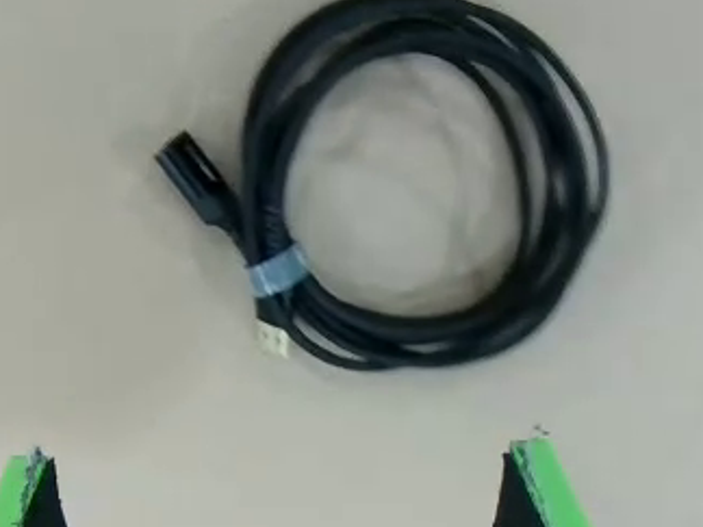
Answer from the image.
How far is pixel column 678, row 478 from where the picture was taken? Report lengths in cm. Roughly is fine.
~34 centimeters
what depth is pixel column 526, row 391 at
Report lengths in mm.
~314 millimeters
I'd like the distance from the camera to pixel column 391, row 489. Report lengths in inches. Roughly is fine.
~12 inches
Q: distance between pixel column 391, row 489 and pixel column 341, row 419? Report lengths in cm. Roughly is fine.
~4 centimeters
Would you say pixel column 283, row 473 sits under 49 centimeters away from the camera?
Yep
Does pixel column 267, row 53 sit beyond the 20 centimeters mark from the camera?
Yep
